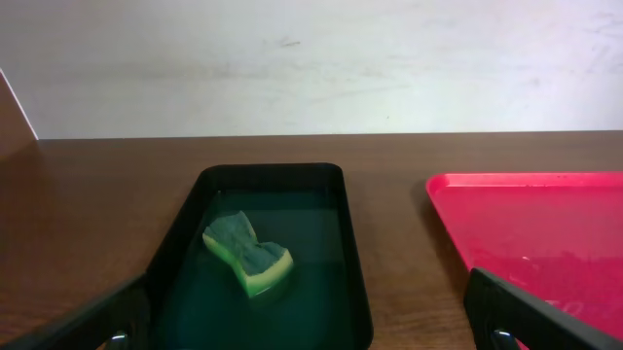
Which is the closer of the two, the spot at pixel (x=214, y=50) or the spot at pixel (x=151, y=251)? The spot at pixel (x=151, y=251)
From the camera, how far is the spot at pixel (x=544, y=33) in centimetres? 53.7 centimetres
So which is further, the spot at pixel (x=596, y=142) or the spot at pixel (x=29, y=276)? The spot at pixel (x=596, y=142)
which is nearer, the spot at pixel (x=335, y=208) or the spot at pixel (x=513, y=48) The spot at pixel (x=335, y=208)
If you measured straight from the spot at pixel (x=335, y=208) to the spot at pixel (x=151, y=251) with a ruler, what would you get in centimetres? 22.3 centimetres
